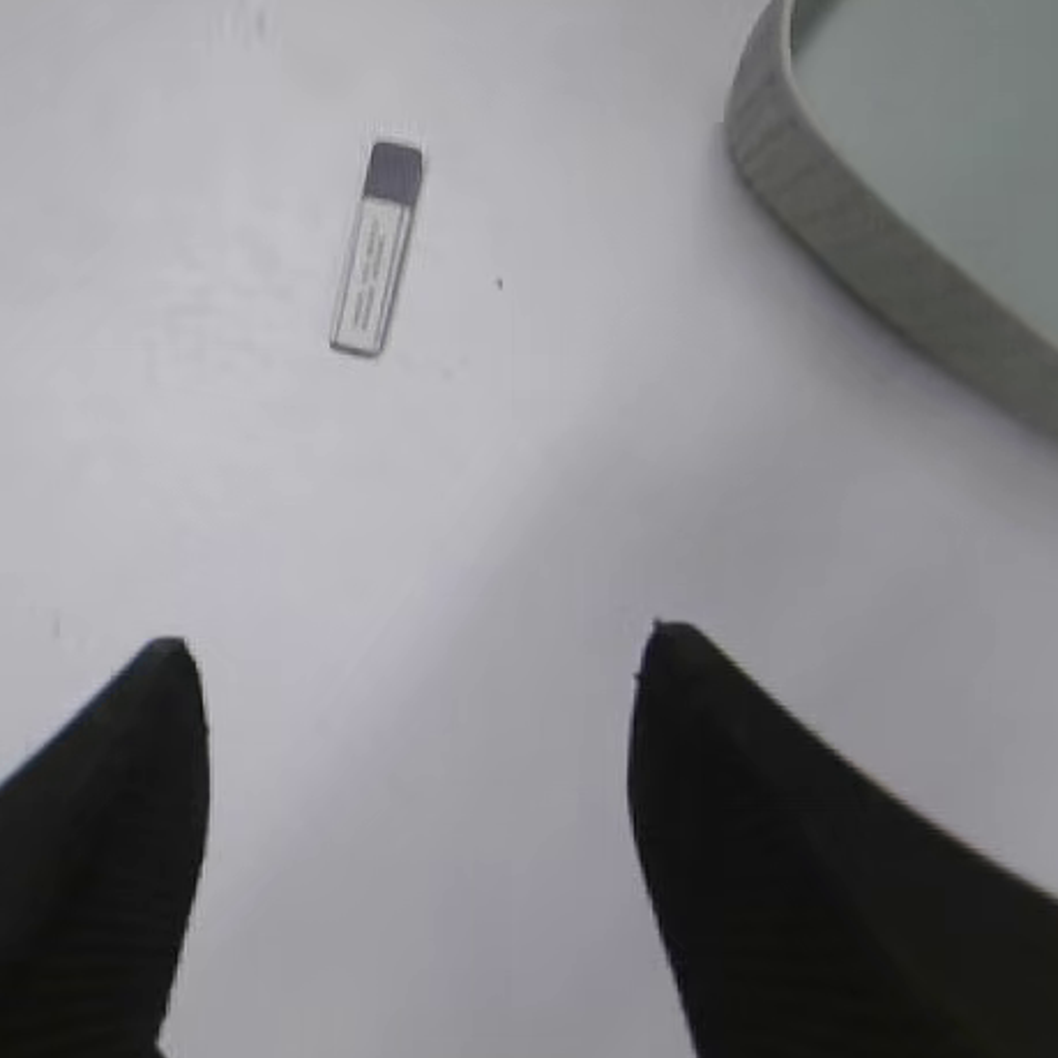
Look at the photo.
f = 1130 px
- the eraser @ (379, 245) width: 18 mm
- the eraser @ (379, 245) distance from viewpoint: 332 mm
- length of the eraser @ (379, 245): 63 mm
